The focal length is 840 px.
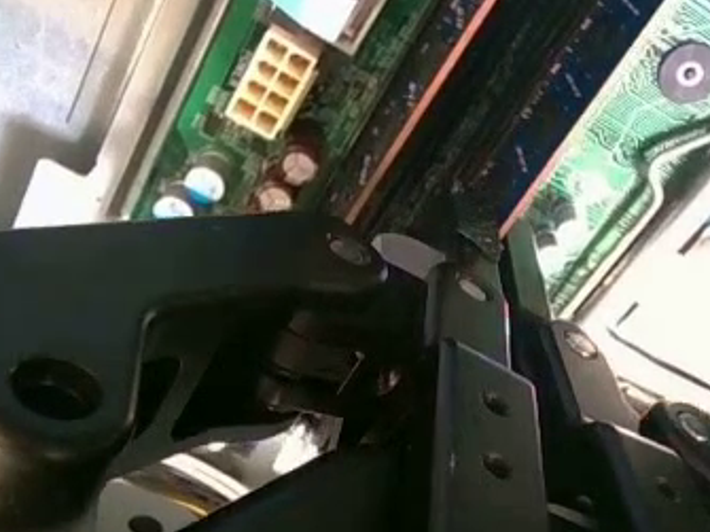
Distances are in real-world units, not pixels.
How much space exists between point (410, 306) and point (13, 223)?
12.4cm

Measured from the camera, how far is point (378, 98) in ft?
0.522

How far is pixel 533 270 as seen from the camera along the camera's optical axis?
14.4 centimetres

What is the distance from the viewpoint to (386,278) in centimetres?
11.7

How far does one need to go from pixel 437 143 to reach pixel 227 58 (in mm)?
43

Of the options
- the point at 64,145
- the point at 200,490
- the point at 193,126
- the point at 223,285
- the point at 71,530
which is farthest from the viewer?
the point at 200,490

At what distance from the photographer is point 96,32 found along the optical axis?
0.590 ft

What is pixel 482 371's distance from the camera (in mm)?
99

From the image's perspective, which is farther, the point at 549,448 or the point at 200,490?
the point at 200,490

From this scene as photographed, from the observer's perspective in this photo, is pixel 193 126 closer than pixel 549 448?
No

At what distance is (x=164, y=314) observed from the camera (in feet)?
0.287

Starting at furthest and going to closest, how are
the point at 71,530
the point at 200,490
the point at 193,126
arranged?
the point at 200,490 → the point at 193,126 → the point at 71,530

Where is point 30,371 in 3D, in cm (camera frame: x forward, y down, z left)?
(7.4, 0.9, 2.7)

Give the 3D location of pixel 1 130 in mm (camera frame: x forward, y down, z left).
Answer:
(194, -30, 77)

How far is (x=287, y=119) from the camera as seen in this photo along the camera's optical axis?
0.155 meters

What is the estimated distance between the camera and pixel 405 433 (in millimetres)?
93

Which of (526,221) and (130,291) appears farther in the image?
(526,221)

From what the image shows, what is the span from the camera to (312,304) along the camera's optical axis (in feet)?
0.338

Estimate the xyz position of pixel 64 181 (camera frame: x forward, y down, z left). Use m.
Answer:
(0.186, -0.018, 0.061)

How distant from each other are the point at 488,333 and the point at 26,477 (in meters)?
0.065

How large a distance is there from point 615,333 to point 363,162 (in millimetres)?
73

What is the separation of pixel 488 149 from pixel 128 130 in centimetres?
7.8

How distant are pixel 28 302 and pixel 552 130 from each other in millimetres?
96
